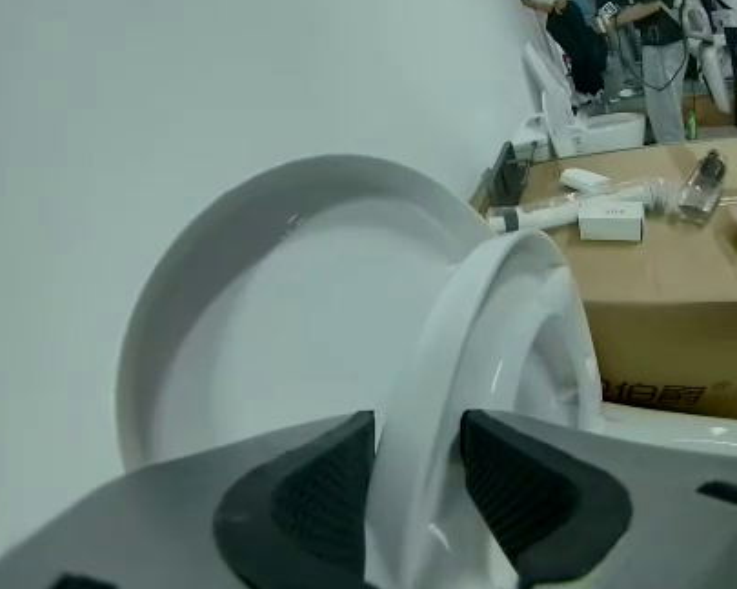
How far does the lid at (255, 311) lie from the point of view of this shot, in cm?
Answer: 14.9 centimeters, roughly.
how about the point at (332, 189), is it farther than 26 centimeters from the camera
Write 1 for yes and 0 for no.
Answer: 0
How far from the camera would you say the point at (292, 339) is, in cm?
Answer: Depth: 15.8 centimeters.
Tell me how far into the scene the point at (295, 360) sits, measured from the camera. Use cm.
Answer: 15.7 centimeters from the camera.
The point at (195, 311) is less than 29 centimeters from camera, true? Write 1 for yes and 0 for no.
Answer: 1
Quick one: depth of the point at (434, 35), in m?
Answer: 0.594 meters, roughly.
